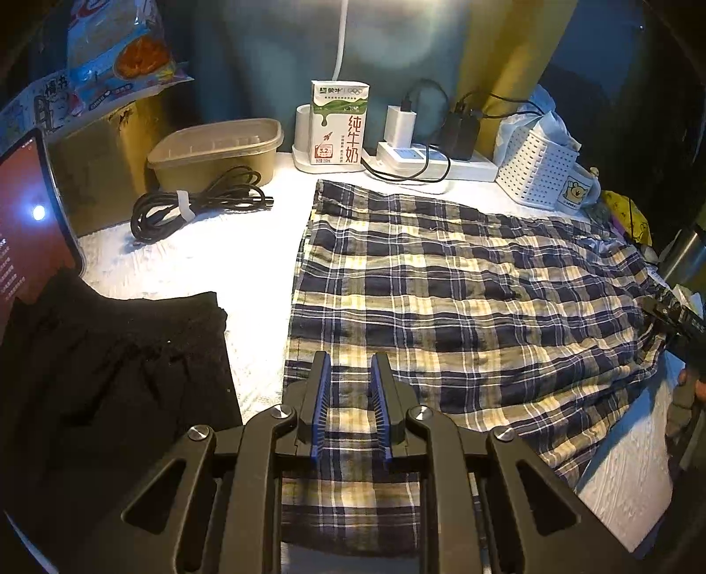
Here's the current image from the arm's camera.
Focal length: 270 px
### Camera distance of the point at 441,269? Measure in meters.
0.209

### If you measured straight from the point at 374,311 to the lidded food tub at pixel 216,150 with a ruler, what would you get? Measure in meters. Answer "unknown" if you can't see it.
0.234

### Which is nearer to us in this shot, the point at 371,431 or the point at 234,332?
point at 371,431

